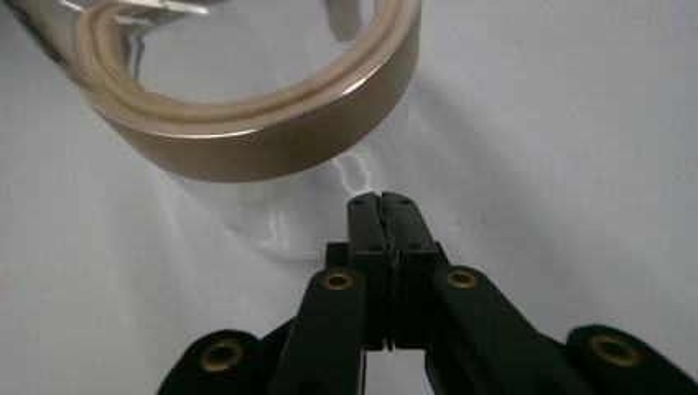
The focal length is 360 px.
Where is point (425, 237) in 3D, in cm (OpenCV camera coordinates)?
(1.7, 0.9, 8.0)

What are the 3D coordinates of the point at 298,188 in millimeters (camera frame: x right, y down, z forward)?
(-21, -4, 152)

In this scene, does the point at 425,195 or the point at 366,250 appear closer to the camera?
the point at 366,250

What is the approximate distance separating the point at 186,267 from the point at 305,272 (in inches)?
1.99

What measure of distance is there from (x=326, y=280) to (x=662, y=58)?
20.9cm

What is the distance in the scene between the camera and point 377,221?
0.090m

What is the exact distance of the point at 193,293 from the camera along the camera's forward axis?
145 mm

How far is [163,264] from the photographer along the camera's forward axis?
151mm

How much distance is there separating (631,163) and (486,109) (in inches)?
2.56

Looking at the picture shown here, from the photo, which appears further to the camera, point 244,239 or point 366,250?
point 244,239

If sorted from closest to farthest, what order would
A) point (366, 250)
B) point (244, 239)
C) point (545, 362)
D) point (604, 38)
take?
point (545, 362)
point (366, 250)
point (244, 239)
point (604, 38)

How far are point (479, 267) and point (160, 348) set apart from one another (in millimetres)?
128

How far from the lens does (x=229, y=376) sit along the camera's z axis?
51 mm

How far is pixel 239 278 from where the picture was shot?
0.477ft

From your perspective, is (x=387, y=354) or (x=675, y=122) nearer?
(x=387, y=354)

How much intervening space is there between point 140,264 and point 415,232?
0.127 meters

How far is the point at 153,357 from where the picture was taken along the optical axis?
5.33 inches

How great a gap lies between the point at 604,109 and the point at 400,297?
0.155 m

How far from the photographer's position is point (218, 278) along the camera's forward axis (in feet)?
0.480

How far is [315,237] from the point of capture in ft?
0.475

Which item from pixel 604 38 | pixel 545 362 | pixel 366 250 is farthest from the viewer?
pixel 604 38

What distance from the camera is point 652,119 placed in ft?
0.531

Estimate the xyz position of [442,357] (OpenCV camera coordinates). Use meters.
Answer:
(0.018, 0.030, 0.067)
